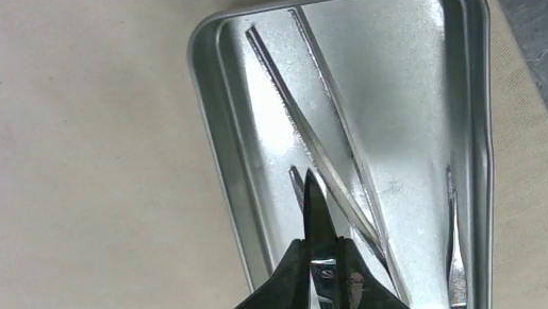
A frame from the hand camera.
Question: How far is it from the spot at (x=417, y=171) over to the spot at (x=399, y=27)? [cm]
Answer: 5.4 centimetres

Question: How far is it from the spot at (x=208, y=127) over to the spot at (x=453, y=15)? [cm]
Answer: 9.3 centimetres

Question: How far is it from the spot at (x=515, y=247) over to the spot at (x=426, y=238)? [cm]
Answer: 3.7 centimetres

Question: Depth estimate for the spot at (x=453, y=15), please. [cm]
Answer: 15.0 centimetres

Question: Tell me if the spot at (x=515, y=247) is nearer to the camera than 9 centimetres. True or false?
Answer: false

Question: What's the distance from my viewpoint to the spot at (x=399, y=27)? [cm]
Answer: 15.5 centimetres

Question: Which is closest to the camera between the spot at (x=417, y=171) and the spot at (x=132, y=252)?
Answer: the spot at (x=417, y=171)

